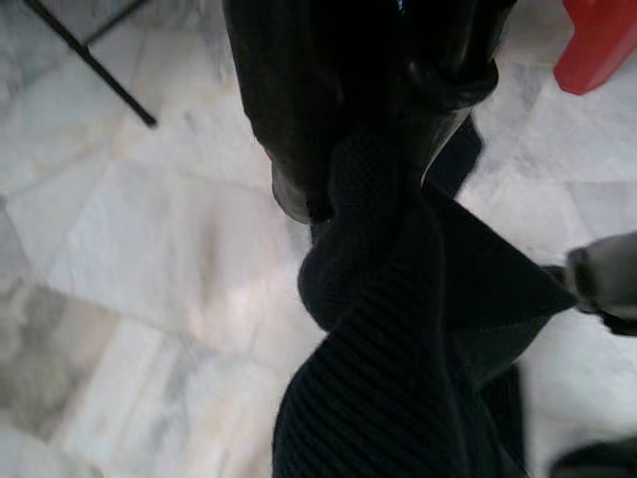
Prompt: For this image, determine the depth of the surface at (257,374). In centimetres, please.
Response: 71.9 cm

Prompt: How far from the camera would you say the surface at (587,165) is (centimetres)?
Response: 63.8 cm

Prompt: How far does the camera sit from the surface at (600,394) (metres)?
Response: 0.572 m

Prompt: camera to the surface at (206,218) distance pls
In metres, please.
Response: 0.791 m

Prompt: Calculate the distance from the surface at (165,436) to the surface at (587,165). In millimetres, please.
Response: 877 mm

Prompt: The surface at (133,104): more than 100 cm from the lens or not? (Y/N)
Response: N

